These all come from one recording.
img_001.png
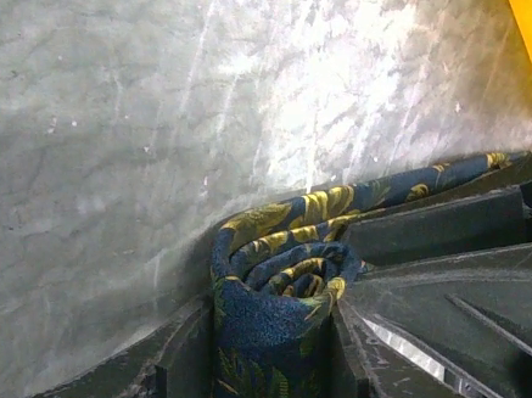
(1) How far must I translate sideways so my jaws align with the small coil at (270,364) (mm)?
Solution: With respect to the gripper tips, the lateral displacement of the small coil at (270,364) is 1 millimetre to the right.
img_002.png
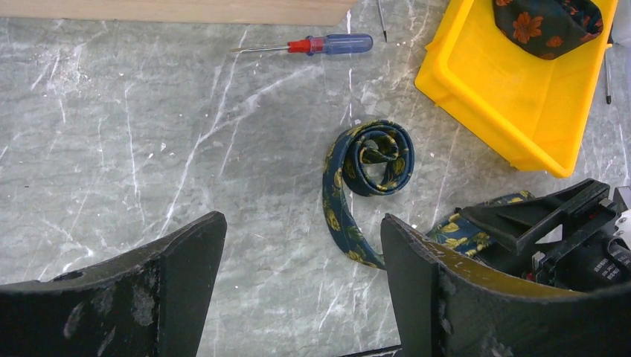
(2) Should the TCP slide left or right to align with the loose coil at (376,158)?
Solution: With respect to the fingers, the loose coil at (376,158) is located on the right.
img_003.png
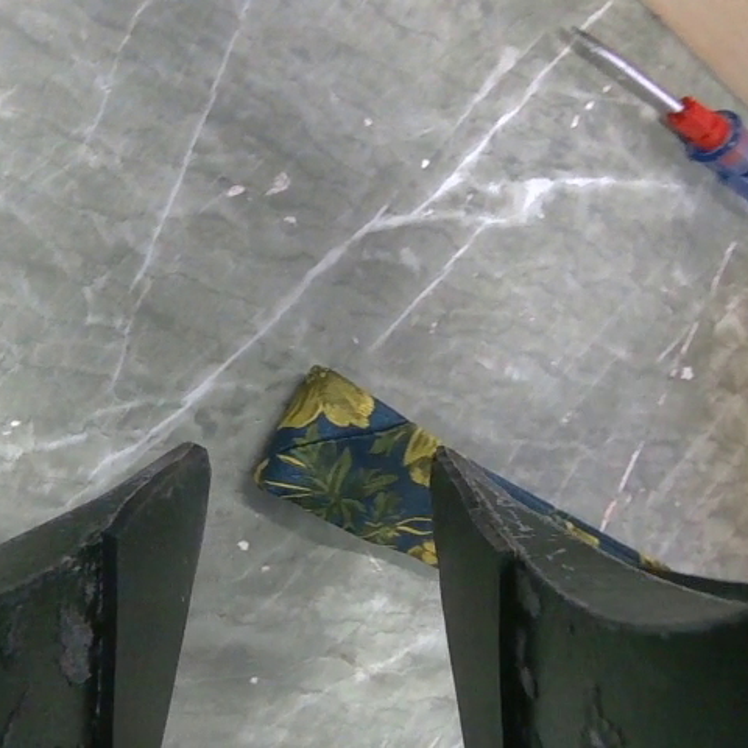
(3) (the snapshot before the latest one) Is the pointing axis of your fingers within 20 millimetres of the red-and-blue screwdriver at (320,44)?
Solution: no
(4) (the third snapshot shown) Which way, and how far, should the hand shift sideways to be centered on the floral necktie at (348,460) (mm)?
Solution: Relative to the jaws, the side-to-side position of the floral necktie at (348,460) is 7 millimetres to the right.
